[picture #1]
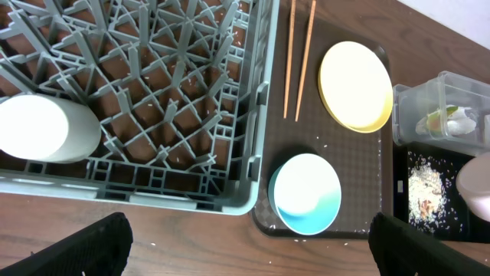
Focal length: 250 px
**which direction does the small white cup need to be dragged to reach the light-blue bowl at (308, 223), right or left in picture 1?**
Right

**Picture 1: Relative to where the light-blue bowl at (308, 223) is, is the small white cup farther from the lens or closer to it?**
Closer

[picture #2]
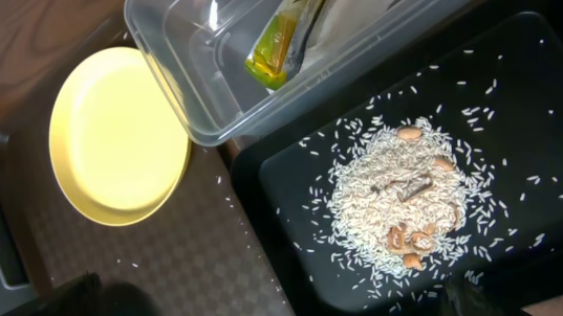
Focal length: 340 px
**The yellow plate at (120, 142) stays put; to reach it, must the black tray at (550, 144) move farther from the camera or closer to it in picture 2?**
Farther

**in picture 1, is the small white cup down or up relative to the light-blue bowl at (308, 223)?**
Up

